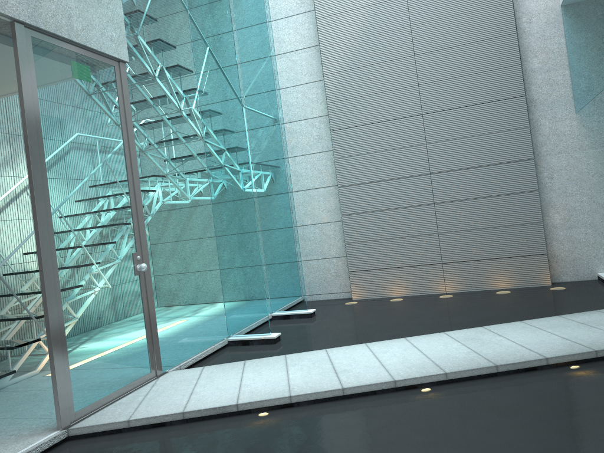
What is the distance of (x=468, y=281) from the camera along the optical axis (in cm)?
530

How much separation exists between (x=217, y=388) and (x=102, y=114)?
1.76 m

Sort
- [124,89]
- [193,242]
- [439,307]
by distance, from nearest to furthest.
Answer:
[124,89], [193,242], [439,307]

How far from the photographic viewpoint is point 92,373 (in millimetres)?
2812

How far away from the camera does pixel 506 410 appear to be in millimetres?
2280

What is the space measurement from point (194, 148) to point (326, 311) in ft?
7.07

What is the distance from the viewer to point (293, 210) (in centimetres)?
507

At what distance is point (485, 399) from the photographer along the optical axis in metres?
2.43

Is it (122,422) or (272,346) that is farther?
(272,346)

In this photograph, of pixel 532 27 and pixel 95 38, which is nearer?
pixel 95 38

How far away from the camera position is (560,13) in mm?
5152

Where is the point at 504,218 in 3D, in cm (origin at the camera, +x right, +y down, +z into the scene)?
(201, 10, 518)

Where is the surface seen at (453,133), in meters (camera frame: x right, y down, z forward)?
(1.54, -0.76, 5.31)

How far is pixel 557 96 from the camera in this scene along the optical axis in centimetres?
518

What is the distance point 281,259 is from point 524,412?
3125 millimetres

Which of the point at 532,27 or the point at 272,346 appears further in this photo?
the point at 532,27

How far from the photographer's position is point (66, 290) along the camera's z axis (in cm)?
272

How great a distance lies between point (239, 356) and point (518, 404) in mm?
2088

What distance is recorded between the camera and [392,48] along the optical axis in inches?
216

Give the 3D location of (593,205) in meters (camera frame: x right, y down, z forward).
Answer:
(2.84, -0.03, 5.09)

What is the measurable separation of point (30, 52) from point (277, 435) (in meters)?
2.25

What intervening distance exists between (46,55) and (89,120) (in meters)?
0.41

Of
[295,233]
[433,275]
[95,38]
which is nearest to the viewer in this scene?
[95,38]
